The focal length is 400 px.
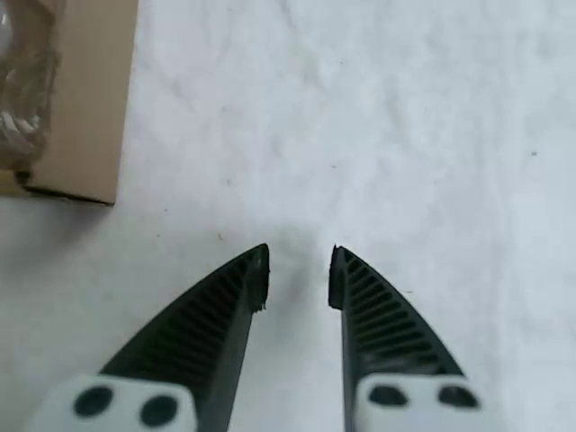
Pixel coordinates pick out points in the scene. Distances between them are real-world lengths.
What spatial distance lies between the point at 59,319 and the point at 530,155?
0.769 feet

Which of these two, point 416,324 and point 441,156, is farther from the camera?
point 441,156

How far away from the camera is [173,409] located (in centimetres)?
7.3

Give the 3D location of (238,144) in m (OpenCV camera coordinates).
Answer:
(-0.027, -0.034, 0.190)

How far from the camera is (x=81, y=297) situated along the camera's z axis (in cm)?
17.8

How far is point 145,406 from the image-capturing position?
0.072m

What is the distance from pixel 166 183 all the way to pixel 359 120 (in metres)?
0.096

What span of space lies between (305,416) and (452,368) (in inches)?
4.53

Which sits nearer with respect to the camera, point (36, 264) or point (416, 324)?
point (416, 324)

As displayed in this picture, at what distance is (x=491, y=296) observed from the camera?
0.197 metres

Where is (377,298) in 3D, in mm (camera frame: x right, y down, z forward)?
(22, 22, 109)

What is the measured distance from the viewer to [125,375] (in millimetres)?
83

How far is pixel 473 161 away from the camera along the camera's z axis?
0.663 feet

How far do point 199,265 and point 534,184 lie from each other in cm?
16.8

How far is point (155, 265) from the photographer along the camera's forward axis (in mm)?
181

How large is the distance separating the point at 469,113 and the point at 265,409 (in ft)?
0.561

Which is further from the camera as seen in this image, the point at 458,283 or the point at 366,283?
the point at 458,283

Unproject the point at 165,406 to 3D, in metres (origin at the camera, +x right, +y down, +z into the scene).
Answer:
(-0.024, 0.034, 0.074)

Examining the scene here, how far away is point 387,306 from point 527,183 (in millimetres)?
140

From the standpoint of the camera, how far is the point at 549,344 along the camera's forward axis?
0.197m

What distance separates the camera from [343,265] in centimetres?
12.7
